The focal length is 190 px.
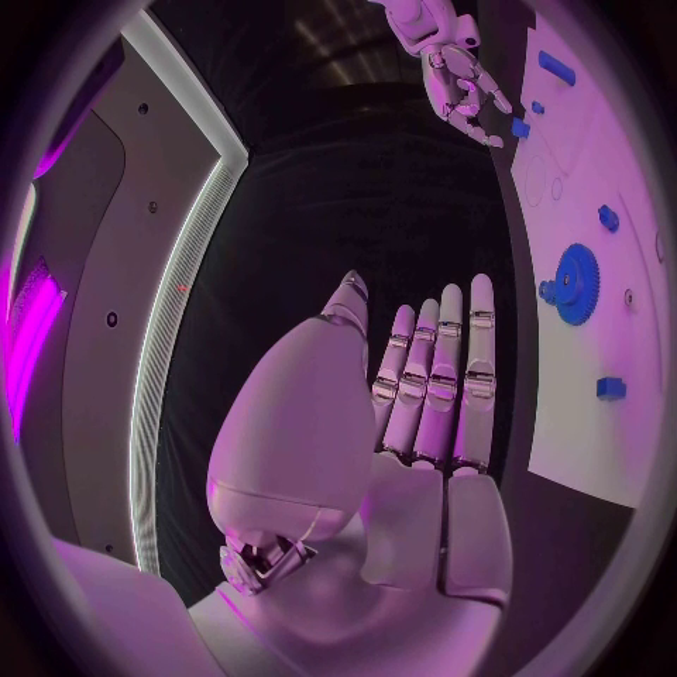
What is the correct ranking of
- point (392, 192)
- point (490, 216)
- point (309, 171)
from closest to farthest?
point (490, 216), point (392, 192), point (309, 171)

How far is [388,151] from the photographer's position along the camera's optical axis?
2.870 feet

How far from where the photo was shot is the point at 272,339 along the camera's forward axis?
29.22 inches

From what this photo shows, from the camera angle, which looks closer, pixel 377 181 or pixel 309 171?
pixel 377 181

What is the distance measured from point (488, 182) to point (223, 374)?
1.456m

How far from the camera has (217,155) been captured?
1095 millimetres

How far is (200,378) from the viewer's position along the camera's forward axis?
81.6 cm

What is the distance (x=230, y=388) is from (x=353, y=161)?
44.95 inches

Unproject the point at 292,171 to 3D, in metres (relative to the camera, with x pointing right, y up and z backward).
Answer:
(-0.329, 0.888, -1.069)

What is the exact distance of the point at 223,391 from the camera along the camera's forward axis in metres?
0.753

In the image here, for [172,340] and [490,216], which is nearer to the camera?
[490,216]

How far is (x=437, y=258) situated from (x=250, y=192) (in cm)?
130.7

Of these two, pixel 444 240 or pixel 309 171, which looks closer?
pixel 444 240

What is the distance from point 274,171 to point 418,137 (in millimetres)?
989

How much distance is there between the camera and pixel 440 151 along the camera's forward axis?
77.6cm

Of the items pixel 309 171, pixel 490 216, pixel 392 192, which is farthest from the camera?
pixel 309 171

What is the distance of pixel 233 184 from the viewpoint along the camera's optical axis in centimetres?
125.4

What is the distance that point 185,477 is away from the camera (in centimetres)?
68.8

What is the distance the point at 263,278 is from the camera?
33.66 inches

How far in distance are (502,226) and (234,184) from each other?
1.832m

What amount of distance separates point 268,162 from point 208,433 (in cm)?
156.1

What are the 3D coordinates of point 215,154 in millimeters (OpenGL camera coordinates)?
(-1028, 1192, -1074)

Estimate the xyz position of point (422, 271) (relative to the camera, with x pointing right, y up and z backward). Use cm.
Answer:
(28.8, 19.5, -64.4)
